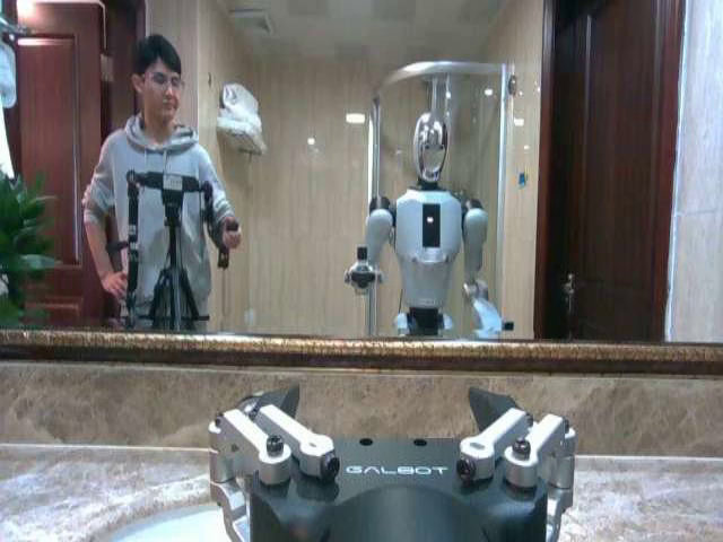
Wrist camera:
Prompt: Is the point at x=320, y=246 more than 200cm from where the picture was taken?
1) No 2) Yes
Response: 1

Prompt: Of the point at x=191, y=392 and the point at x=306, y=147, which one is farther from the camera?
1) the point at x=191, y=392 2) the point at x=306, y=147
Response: 2

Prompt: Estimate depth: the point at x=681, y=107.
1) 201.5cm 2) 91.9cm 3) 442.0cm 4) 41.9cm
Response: 2

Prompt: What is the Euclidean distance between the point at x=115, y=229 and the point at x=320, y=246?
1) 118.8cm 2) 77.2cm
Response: 2

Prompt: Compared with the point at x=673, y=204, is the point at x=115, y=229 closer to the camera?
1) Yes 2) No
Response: 2

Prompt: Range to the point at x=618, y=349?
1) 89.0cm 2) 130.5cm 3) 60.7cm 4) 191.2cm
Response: 3

